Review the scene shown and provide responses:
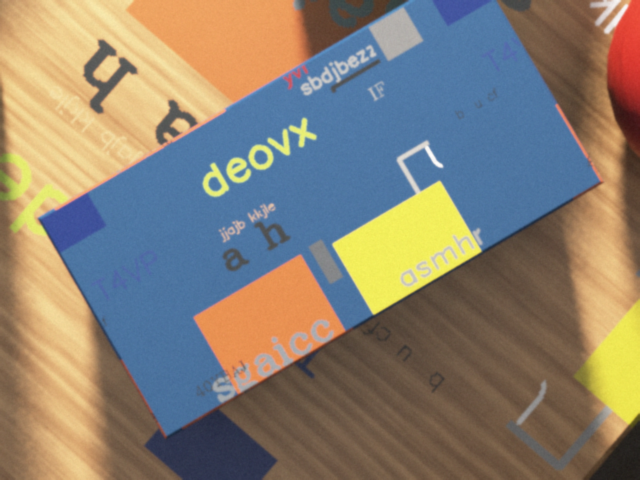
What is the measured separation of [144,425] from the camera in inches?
17.80

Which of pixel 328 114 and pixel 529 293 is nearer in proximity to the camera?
pixel 328 114

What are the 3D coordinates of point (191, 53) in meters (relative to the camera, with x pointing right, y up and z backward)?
(-0.040, 0.059, -0.456)

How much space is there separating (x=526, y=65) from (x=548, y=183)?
0.103 ft

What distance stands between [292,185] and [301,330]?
0.038 m

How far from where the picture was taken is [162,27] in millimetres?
456

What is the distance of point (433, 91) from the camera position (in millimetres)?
380

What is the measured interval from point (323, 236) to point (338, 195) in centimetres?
1.1

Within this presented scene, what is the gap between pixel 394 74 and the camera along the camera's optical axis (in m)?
0.380

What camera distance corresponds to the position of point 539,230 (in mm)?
454

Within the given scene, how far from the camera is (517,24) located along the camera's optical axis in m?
0.456

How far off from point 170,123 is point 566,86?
12.5cm

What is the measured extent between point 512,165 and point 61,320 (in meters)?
0.157

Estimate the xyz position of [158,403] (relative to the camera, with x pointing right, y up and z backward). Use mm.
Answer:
(-42, -43, -377)

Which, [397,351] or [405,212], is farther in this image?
[397,351]

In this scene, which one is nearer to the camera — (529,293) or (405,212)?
(405,212)

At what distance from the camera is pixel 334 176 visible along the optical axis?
37.9 cm

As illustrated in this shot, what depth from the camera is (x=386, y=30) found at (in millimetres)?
381

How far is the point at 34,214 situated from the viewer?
17.89 inches

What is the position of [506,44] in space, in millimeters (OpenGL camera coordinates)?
(49, 51, -380)

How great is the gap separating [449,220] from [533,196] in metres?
0.023
